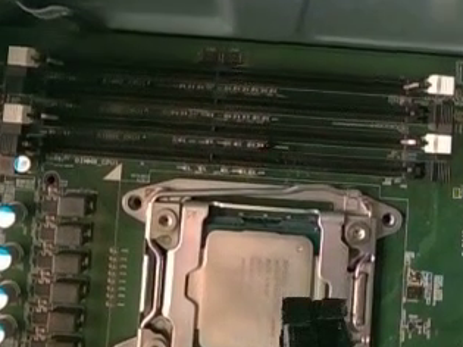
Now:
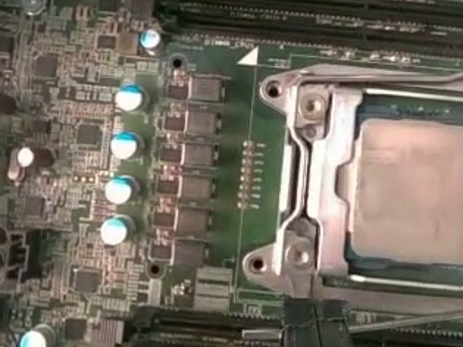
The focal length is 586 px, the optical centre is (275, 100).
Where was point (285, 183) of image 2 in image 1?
[144, 286]
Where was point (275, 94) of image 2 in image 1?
[137, 206]
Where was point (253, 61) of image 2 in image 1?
[117, 176]
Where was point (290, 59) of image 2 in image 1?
[149, 174]
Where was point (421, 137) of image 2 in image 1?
[259, 246]
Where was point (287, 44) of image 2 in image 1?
[147, 161]
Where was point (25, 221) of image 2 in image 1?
out of view
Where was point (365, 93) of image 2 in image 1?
[212, 206]
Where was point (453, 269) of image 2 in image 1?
out of view
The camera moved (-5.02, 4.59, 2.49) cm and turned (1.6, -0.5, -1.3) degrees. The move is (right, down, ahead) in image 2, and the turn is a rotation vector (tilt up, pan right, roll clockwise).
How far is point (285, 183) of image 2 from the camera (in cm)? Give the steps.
In image 1: (144, 286)
Lens distortion: small
Without the rotation = (144, 286) rotated by (-1.6, 0.5, 1.3) degrees = (144, 301)
Parallax in x = 144 - 285 = -141 px
Pixels from centre = 144 - 275 = -131 px
Depth = (focal length * move right - pixels from centre * move ahead) / parallax = (586 * (-5.02) - (-131) * 2.49) / (-141) = (-2941.72 - (-326.19)) / (-141) = -2615.53 / (-141) = 18.5 cm
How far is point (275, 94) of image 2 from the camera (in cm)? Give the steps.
In image 1: (137, 206)
Lens distortion: small
Without the rotation = (137, 206) rotated by (-1.6, 0.5, 1.3) degrees = (139, 220)
Parallax in x = 139 - 275 = -136 px
Pixels from centre = 139 - 275 = -136 px
Depth = (focal length * move right - pixels from centre * move ahead) / parallax = (586 * (-5.02) - (-136) * 2.49) / (-136) = (-2941.72 - (-338.64)) / (-136) = -2603.08 / (-136) = 19.1 cm
